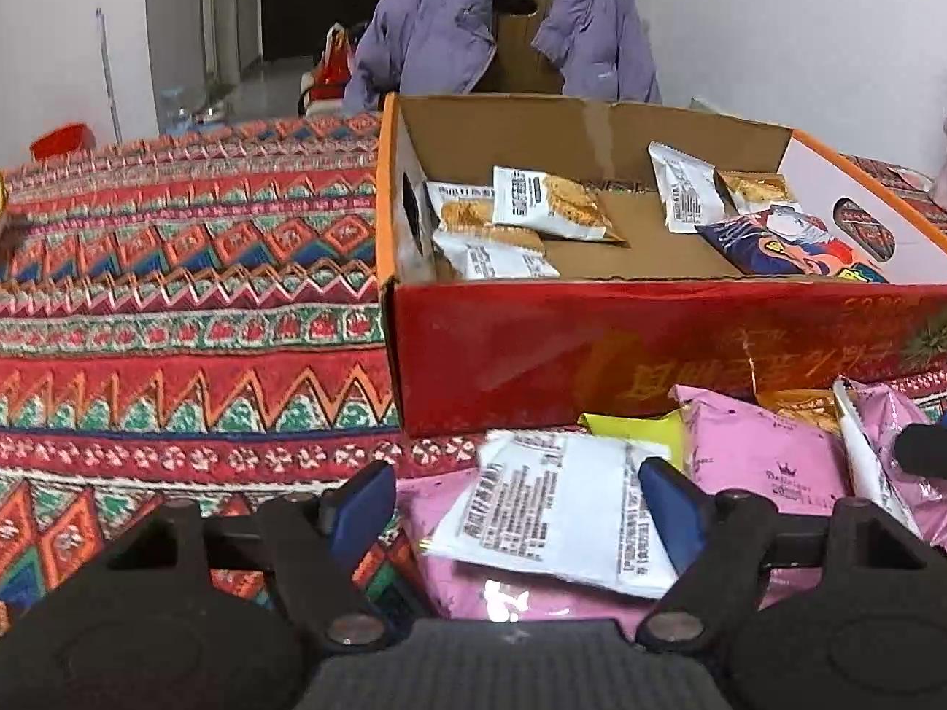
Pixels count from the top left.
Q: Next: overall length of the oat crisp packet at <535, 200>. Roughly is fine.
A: 3 inches
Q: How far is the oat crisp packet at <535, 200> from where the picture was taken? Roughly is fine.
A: 13 inches
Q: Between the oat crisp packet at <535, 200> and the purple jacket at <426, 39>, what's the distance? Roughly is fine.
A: 33 inches
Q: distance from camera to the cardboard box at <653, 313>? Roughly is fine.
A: 7 inches
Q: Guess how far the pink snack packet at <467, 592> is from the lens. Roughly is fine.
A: 5 inches
